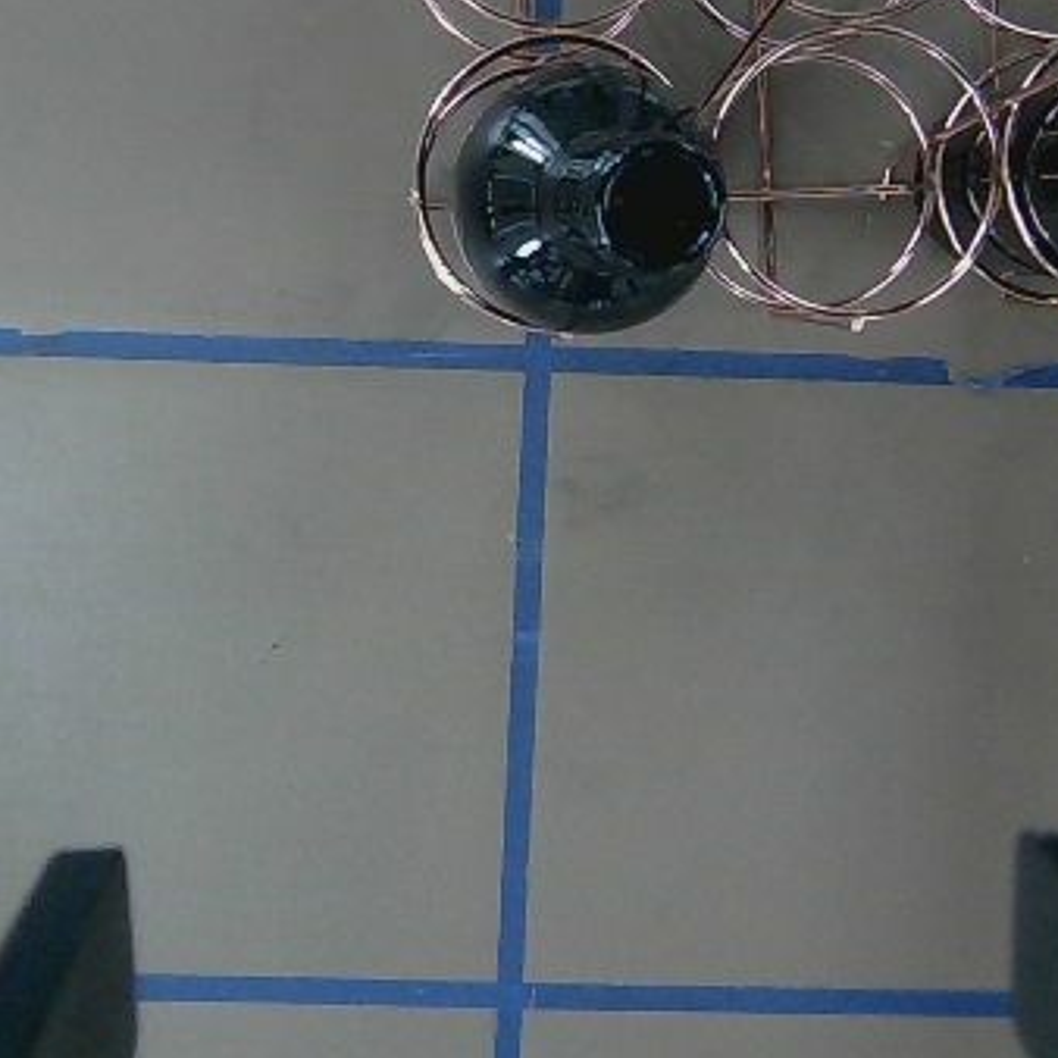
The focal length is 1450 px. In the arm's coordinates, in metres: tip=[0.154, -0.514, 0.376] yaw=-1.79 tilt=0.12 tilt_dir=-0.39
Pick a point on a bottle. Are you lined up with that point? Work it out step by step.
Bottle: at (590, 189)
Where the gripper would land: (472, 521)
Gap right in the picture ≈ 0.019 m
Gap up in the picture ≈ 0.091 m
Picture right, in the arm's axes = (cos(yaw), sin(yaw)) = (cos(-1.79), sin(-1.79)) = (-0.217, -0.976)
Picture up, in the arm's axes = (-sin(yaw), cos(yaw)) = (0.976, -0.217)
Move = gap right · picture right + gap up · picture up = 0.019 · (-0.217, -0.976) + 0.091 · (0.976, -0.217) = (0.085, -0.038) m
Goal = tip + move = (0.154, -0.514) + (0.085, -0.038) = (0.239, -0.552) m
Distance to move = √(0.085² + (-0.038)²) = 0.093 m
Lined up (within 0.02 m)? 0.093 ≥ 0.02, so no
